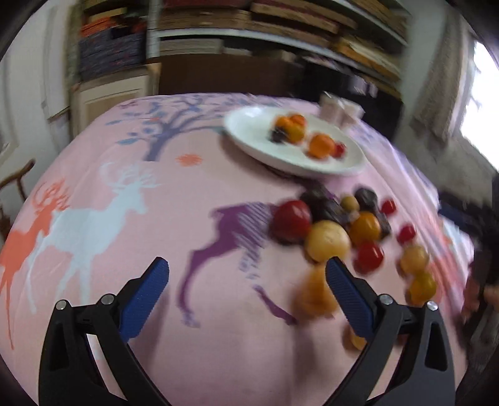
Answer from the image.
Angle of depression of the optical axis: 44 deg
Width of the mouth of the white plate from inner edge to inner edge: 0.240m
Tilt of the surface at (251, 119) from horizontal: 30 deg
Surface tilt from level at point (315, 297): 56 deg
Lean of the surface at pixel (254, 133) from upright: 81 deg
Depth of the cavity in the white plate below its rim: 0.029m
